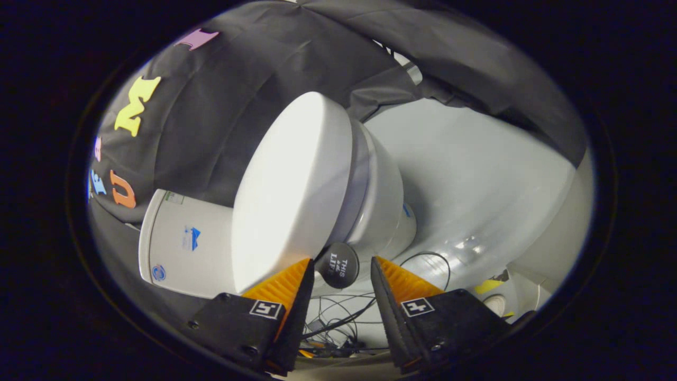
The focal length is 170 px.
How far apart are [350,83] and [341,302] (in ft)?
3.823

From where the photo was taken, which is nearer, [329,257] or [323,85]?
[329,257]

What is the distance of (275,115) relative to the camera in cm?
78.8

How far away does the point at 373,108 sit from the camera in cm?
81.6

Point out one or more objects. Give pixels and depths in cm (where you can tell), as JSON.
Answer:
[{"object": "white lid", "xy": [289, 191]}, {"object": "pale grey floor", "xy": [476, 180], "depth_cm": 37.9}, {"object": "yellow scrap", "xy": [487, 287]}, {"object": "round black knob", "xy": [337, 265], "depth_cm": 12.5}]

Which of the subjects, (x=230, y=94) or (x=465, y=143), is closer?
(x=465, y=143)

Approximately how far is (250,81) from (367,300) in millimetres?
1173

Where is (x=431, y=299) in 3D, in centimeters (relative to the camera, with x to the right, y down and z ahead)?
(4.6, 6.3, 6.2)

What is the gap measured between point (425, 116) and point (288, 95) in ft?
2.289

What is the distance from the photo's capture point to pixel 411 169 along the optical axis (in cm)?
54.1

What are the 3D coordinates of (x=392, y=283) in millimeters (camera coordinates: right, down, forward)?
(32, 69, 93)

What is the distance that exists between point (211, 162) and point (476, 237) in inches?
48.09

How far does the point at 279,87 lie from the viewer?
26.74 inches

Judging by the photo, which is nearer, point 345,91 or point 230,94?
point 230,94

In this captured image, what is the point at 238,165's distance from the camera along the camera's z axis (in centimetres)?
86.0

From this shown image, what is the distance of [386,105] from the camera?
0.753 m

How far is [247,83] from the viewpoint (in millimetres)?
566

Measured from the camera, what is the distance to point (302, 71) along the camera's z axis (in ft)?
2.106
